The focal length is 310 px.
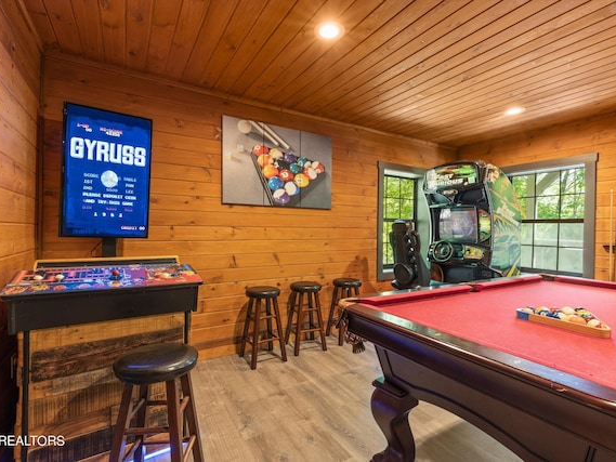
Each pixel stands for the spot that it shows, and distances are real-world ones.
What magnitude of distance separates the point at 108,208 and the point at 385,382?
213 centimetres

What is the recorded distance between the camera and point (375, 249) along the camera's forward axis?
413cm

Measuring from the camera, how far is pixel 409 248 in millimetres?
3429

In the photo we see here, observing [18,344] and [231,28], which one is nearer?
[18,344]

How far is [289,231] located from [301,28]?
196 centimetres

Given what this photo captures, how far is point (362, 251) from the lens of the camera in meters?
4.03

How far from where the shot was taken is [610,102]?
10.1 ft

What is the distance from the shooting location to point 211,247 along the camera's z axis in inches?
120

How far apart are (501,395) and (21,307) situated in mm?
1987

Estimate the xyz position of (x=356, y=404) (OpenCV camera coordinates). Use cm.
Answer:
(35, 125, 224)

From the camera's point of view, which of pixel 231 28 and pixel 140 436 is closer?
pixel 140 436

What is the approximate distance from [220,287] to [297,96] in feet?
6.74

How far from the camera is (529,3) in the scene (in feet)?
5.83

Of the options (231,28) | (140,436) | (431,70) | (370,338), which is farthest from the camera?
(431,70)

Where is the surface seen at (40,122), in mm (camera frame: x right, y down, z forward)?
(-1982, -803, 2346)

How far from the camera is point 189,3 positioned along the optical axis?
184 cm

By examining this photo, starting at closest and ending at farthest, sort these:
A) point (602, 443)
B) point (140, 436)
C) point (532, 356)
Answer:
point (602, 443), point (532, 356), point (140, 436)

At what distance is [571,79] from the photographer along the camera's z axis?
2638 mm

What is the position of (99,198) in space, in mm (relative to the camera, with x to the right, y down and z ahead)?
(-1448, -225, 2186)

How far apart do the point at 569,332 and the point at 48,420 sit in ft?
8.03

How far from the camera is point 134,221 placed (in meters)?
2.33

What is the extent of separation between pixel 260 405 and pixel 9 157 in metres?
2.18

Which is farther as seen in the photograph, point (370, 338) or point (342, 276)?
point (342, 276)
